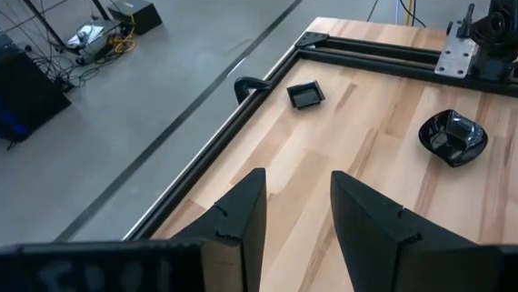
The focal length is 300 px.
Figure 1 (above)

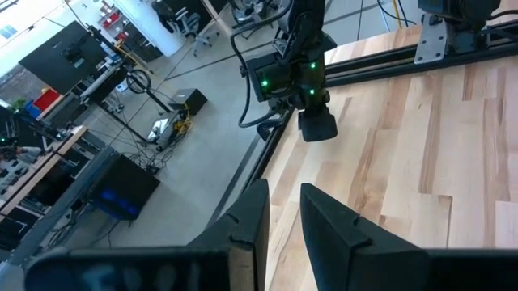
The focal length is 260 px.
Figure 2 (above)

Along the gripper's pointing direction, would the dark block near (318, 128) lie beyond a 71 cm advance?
No.
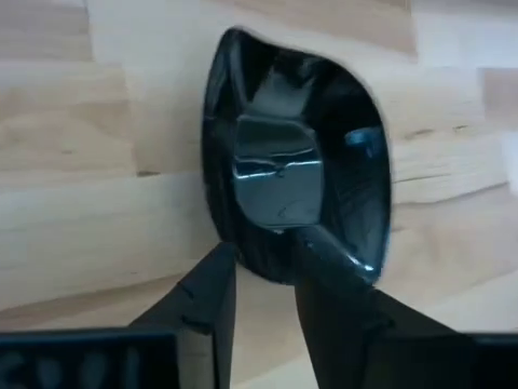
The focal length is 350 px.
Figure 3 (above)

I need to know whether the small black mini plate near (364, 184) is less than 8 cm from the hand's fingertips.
Yes.
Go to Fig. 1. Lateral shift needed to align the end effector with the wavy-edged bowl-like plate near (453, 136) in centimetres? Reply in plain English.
The TCP must translate sideways to align with the wavy-edged bowl-like plate near (453, 136), by 25.0 cm right.
